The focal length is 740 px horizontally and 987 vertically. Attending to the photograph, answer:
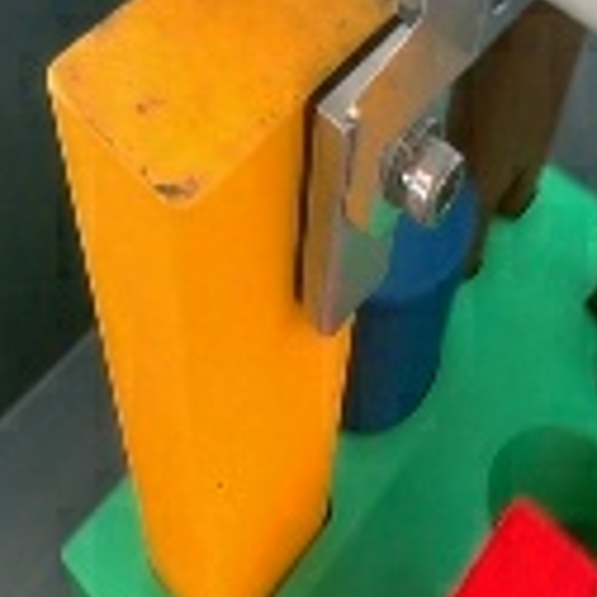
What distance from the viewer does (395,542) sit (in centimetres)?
23.1

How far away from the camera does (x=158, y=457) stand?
0.547ft

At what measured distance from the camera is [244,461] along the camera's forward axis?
16.8 centimetres

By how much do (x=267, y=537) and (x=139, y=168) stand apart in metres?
0.11

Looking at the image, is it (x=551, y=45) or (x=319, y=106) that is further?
(x=551, y=45)

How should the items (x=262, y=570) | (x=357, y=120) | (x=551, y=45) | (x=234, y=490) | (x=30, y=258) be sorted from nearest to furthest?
(x=357, y=120) → (x=234, y=490) → (x=262, y=570) → (x=551, y=45) → (x=30, y=258)

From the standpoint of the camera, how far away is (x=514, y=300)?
288mm

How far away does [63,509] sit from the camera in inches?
11.12

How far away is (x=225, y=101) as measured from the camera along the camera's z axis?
0.12 meters

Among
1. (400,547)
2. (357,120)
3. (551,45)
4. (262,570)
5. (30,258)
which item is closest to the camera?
(357,120)

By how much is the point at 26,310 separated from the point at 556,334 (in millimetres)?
209

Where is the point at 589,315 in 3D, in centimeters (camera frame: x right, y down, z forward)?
(10.8, 0.5, 28.6)

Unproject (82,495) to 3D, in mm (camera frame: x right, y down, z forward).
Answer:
(-86, 59, 286)

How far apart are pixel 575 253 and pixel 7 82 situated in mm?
225

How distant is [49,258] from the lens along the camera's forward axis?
30.3 cm

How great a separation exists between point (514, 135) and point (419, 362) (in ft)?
0.23

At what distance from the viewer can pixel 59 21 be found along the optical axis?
0.919 feet

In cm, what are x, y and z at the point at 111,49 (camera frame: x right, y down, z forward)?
(-3.2, -3.2, 12.6)

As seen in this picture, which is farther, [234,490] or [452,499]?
[452,499]

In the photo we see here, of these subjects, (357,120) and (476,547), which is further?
(476,547)

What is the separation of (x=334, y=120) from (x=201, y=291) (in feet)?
0.10

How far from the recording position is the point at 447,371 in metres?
0.27

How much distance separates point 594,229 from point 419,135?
213 millimetres
